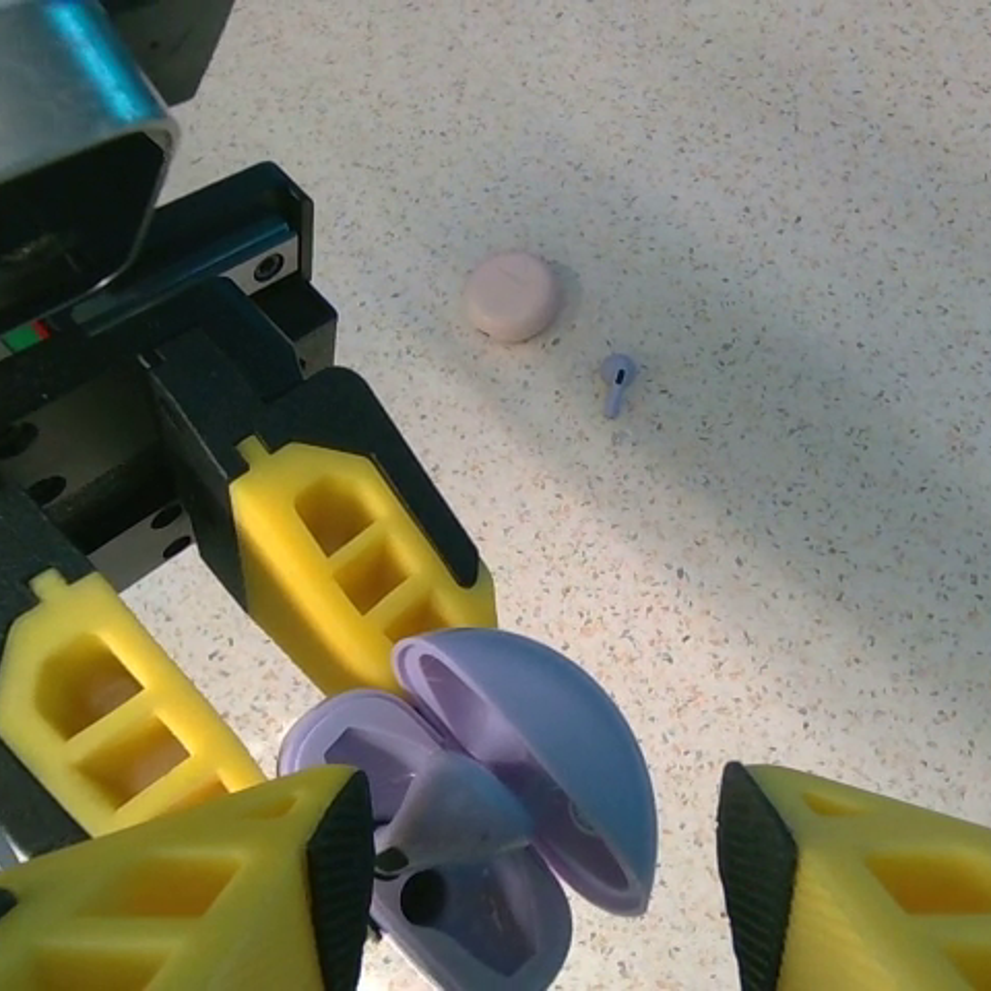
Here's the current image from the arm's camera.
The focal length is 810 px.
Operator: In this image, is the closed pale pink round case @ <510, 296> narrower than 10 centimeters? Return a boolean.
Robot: True
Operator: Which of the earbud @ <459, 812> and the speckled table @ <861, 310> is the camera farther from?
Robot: speckled table
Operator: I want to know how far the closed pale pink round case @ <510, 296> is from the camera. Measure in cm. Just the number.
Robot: 40.7
